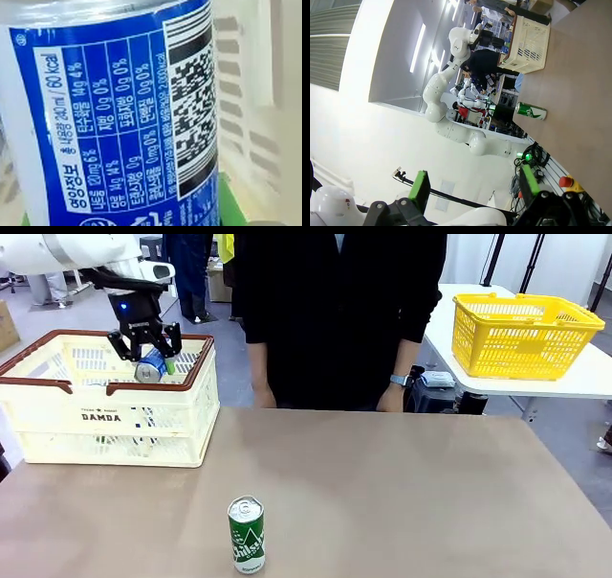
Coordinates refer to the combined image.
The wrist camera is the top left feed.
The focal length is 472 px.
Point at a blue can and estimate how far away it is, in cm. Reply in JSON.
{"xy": [119, 183], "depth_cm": 9.2}
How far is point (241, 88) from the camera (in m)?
0.219
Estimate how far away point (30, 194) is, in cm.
10.0
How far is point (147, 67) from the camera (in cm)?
8.6
